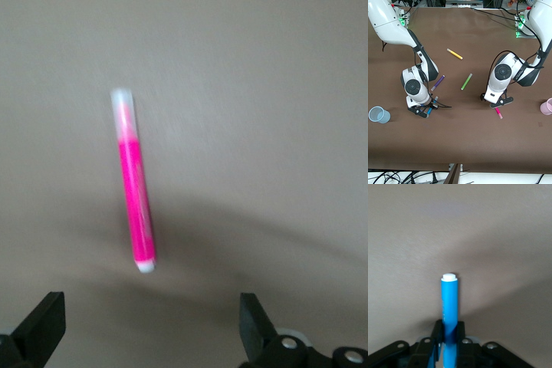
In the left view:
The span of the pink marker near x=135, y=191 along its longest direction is 5.3 inches.
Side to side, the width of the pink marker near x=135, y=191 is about 0.6 inches.
